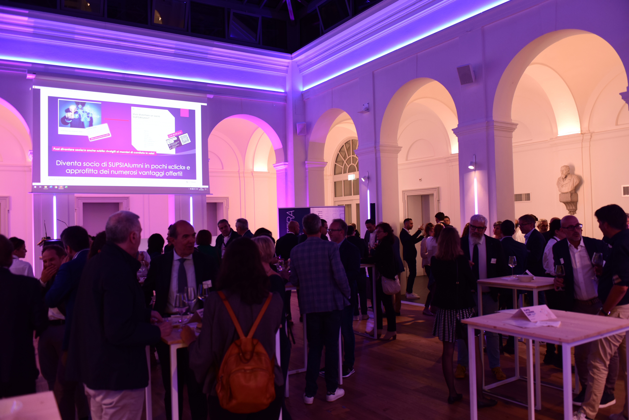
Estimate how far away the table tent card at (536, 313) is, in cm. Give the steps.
Endpoints: (511, 317), (551, 311)
Real size ≈ 25.3 cm
Apparent size = √((551 − 511)² + (317 − 311)²) = 40 px
Focal length ≈ 490 px
Distance from the camera = focal length × real size ÷ apparent size = 490 × 25.3 ÷ 40 = 309.9 cm
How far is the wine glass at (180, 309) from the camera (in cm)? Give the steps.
Endpoints: (178, 292), (181, 321)
Real size ≈ 18.1 cm
Apparent size = √((181 − 178)² + (321 − 292)²) = 29 px
Distance from the camera = focal length × real size ÷ apparent size = 490 × 18.1 ÷ 29 = 305.8 cm
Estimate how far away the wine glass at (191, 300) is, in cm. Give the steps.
Endpoints: (189, 286), (192, 313)
Real size ≈ 18.2 cm
Apparent size = √((192 − 189)² + (313 − 286)²) = 27 px
Distance from the camera = focal length × real size ÷ apparent size = 490 × 18.2 ÷ 27 = 330.3 cm
